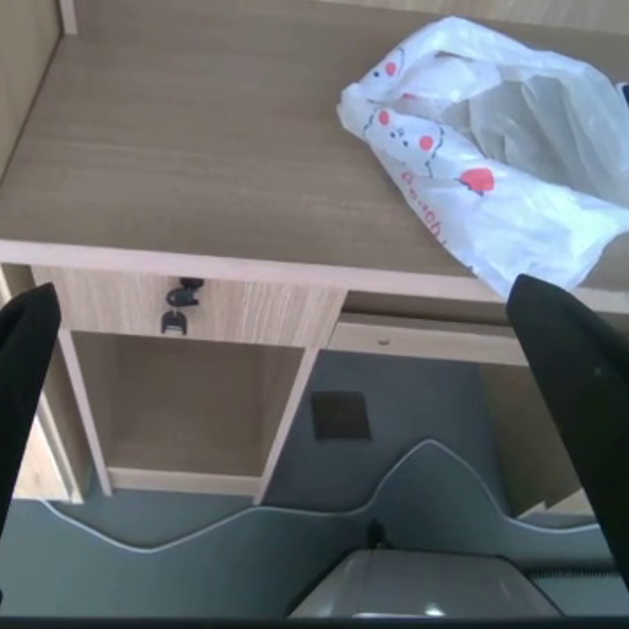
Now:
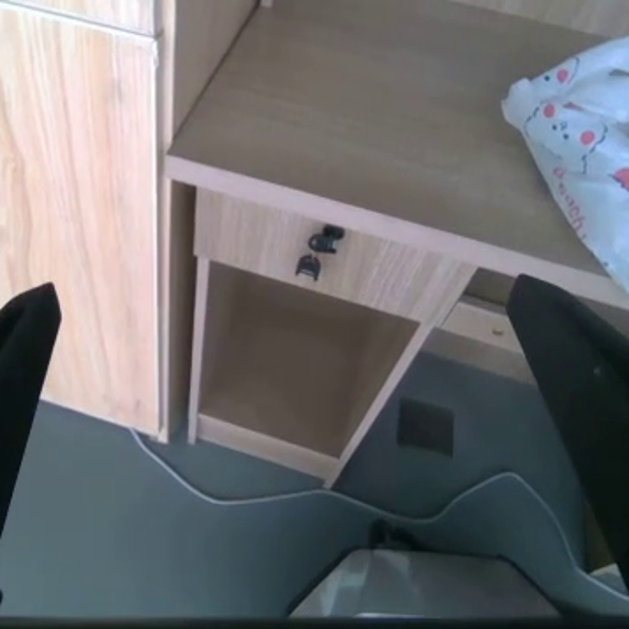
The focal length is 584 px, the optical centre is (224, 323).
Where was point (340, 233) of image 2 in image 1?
[199, 283]
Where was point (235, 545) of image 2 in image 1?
[175, 591]
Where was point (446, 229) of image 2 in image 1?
[306, 261]
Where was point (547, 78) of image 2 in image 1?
[376, 74]
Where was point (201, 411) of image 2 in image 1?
[109, 464]
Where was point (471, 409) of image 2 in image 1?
[378, 387]
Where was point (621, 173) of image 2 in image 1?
[465, 176]
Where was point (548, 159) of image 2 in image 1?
[394, 165]
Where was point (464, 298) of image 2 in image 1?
[343, 317]
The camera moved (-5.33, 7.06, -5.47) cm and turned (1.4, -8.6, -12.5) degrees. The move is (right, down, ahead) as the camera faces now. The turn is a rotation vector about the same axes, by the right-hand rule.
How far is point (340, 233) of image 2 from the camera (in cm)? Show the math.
Match in image 1: (199, 283)
Lens distortion: small
Without the rotation = (199, 283) rotated by (-1.4, 8.6, 12.5) degrees = (294, 302)
Disparity in y = 302 - 233 = 69 px
Pixels from centre = 302 - 323 = -21 px
Depth = (focal length · move down - pixels from centre · move ahead) / disparity = (584 · 7.06 - (-21) · (-5.47)) / 69 = (4123.04 - 114.87) / 69 = 4008.17 / 69 = 58.1 cm
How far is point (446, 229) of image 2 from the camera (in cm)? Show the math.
Match in image 1: (306, 261)
Lens distortion: small
Without the rotation = (306, 261) rotated by (-1.4, 8.6, 12.5) degrees = (408, 303)
Disparity in y = 303 - 229 = 74 px
Pixels from centre = 303 - 323 = -20 px
Depth = (focal length · move down - pixels from centre · move ahead) / disparity = (584 · 7.06 - (-20) · (-5.47)) / 74 = (4123.04 - 109.4) / 74 = 4013.64 / 74 = 54.2 cm
